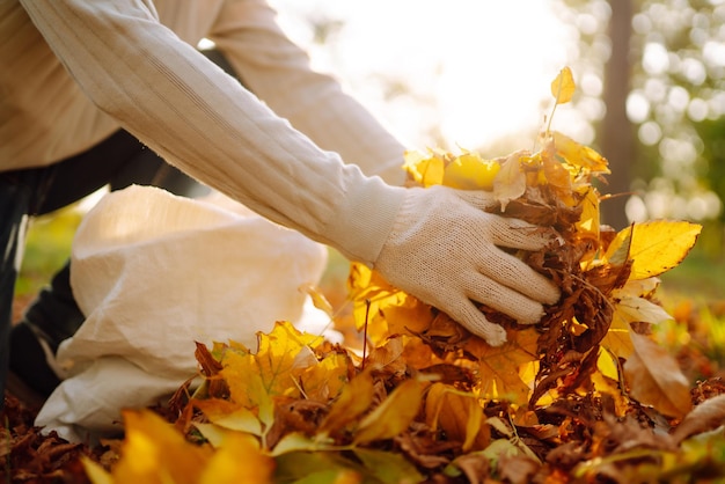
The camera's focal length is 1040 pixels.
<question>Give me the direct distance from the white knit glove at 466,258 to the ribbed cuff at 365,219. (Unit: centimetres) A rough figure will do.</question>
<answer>11 cm</answer>
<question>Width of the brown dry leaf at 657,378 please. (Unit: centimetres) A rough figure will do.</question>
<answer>5 cm</answer>
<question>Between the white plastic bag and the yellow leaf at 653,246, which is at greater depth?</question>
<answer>the white plastic bag</answer>
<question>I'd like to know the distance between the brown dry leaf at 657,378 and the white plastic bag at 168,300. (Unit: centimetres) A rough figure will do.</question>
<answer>57 cm</answer>
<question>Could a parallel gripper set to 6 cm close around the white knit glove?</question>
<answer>nope</answer>
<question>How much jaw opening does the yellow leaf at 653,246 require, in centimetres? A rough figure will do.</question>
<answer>5 cm</answer>
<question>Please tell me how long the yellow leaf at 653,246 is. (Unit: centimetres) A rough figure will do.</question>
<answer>10 cm</answer>
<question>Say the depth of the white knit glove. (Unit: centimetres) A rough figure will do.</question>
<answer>102 cm</answer>
